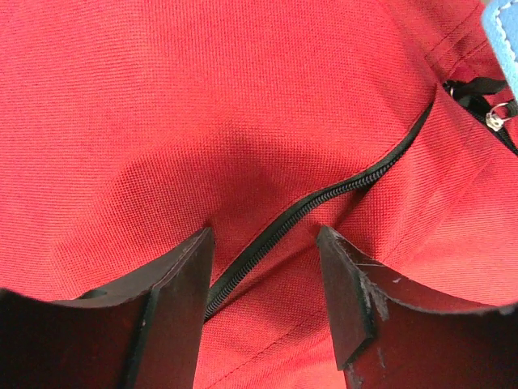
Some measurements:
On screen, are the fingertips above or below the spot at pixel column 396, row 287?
above
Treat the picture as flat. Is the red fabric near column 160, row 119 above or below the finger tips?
above
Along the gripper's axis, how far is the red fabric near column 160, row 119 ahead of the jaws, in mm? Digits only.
27
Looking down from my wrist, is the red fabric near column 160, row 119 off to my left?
yes
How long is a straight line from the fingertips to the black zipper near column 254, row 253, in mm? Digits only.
11
